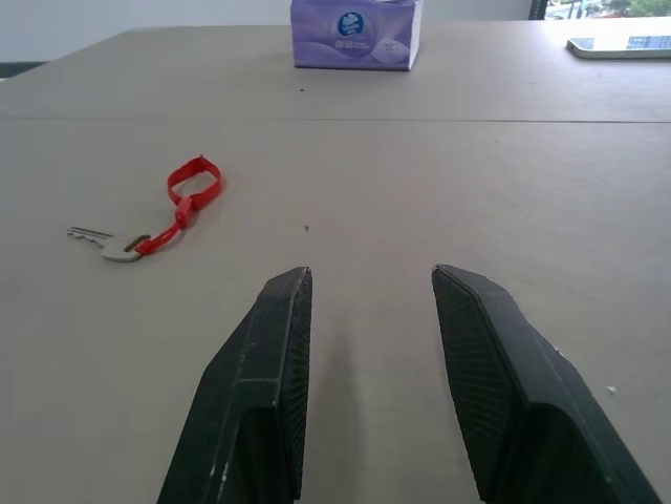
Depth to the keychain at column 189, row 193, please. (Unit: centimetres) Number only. 21.8
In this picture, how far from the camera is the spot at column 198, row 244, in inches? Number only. 7.1
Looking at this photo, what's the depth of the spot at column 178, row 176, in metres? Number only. 0.226
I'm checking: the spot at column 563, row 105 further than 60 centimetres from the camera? no
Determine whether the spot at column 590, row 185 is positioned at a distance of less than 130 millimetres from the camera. no
